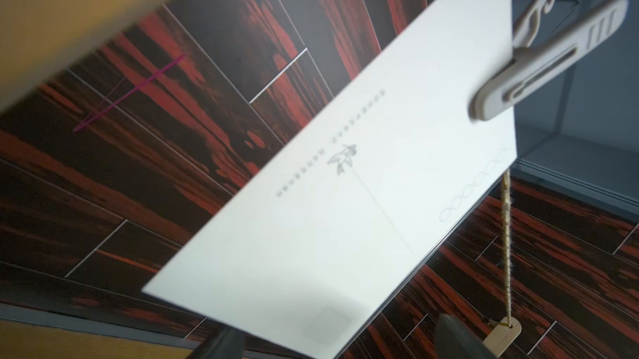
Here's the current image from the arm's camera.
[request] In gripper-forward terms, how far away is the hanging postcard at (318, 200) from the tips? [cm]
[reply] 1.6
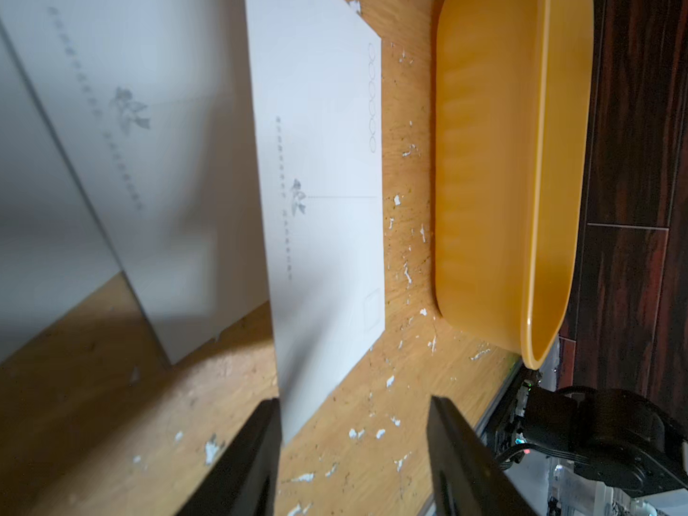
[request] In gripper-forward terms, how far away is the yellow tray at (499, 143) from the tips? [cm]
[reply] 11.1
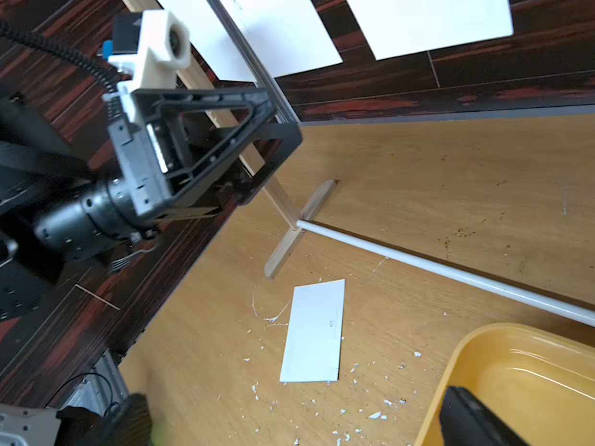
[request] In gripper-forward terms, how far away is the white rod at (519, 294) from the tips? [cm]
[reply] 22.6
